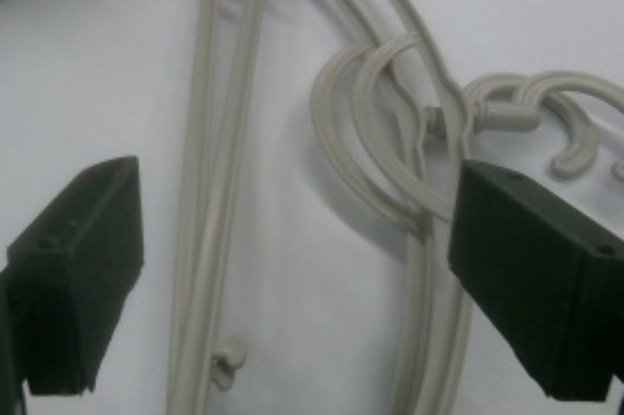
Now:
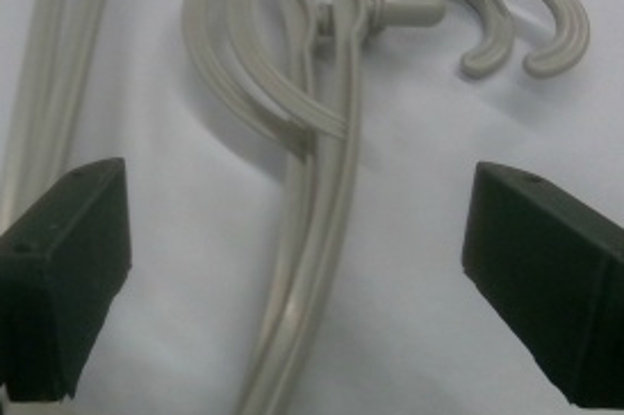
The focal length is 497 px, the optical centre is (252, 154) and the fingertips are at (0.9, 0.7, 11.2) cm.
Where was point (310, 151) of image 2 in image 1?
[429, 234]
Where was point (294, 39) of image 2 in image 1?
[407, 137]
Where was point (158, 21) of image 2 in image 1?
[284, 112]
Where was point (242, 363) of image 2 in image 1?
out of view
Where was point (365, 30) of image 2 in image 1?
[472, 134]
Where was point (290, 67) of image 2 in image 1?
[404, 157]
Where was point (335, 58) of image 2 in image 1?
[448, 156]
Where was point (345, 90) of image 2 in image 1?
[455, 183]
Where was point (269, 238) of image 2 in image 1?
[392, 306]
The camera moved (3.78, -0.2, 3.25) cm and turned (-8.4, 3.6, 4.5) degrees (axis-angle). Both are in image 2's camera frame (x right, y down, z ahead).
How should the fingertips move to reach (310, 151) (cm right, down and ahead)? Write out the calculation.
Match in image 1: (429, 234)
Lens distortion: small
With the camera's turn undone = (429, 234) rotated by (8.4, -3.6, -4.5) degrees = (396, 147)
Parallax in x = 396 - 310 = 86 px
Pixels from centre = 396 - 252 = 144 px
Depth = (focal length × move right - pixels from centre × move ahead) / parallax = (497 × 3.78 - 144 × 3.25) / 86 = (1878.66 - 468) / 86 = 1410.66 / 86 = 16.4 cm
Right of the camera = (x - centre x) × depth / focal length = (310 - 252) × 16.4 / 497 = 1.9 cm
Down from the camera = (y - centre y) × depth / focal length = (151 - 154) × 16.4 / 497 = -0.1 cm
Offset = (right, down, depth) - fingertips = (1.9, -0.1, 16.4) - (0.9, 0.7, 11.2) = (1.0, -0.8, 5.2) cm
Would closing now pinch that exact spot? no
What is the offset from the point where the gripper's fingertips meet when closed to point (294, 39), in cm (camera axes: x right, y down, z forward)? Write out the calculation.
Match in image 1: (407, 137)
Lens distortion: small
With the camera's turn undone = (407, 137) rotated by (8.4, -3.6, -4.5) degrees = (371, 53)
Parallax in x = 371 - 294 = 77 px
Pixels from centre = 371 - 252 = 119 px
Depth = (focal length × move right - pixels from centre × move ahead) / parallax = (497 × 3.78 - 119 × 3.25) / 77 = (1878.66 - 386.75) / 77 = 1491.91 / 77 = 19.4 cm
Right of the camera = (x - centre x) × depth / focal length = (294 - 252) × 19.4 / 497 = 1.6 cm
Down from the camera = (y - centre y) × depth / focal length = (39 - 154) × 19.4 / 497 = -4.5 cm
Offset = (right, down, depth) - fingertips = (1.6, -4.5, 19.4) - (0.9, 0.7, 11.2) = (0.7, -5.2, 8.2) cm
Would closing now pinch that exact spot? no
